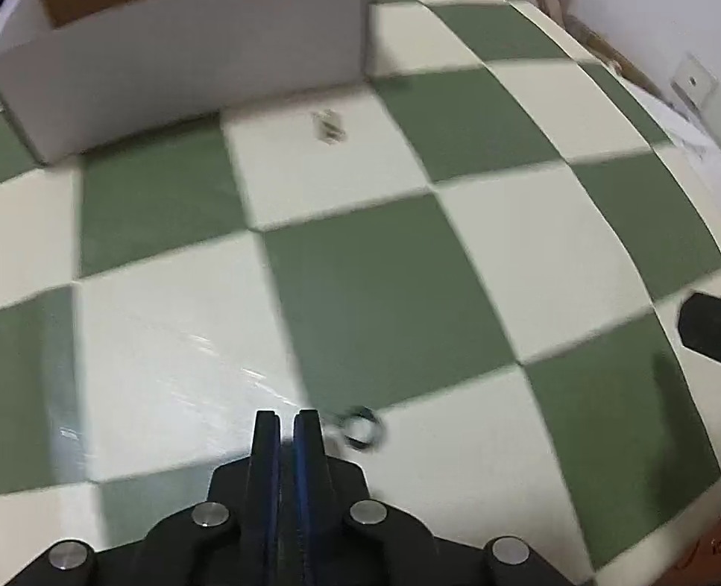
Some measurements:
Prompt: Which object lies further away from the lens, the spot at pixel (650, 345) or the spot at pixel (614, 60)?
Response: The spot at pixel (614, 60)

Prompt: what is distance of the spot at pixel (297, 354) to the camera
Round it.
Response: 15 cm

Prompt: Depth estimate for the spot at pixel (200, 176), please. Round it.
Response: 18 cm

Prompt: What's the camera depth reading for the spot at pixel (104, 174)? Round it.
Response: 18 cm

